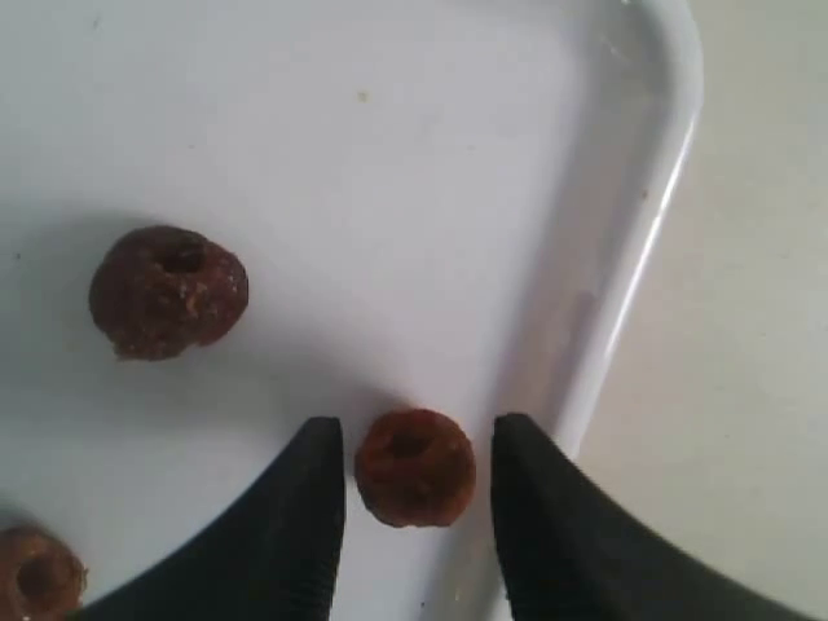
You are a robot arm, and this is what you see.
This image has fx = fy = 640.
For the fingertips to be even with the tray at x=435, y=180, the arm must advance 0.03 metres.
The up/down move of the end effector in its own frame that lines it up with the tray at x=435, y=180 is 0.05 metres up.
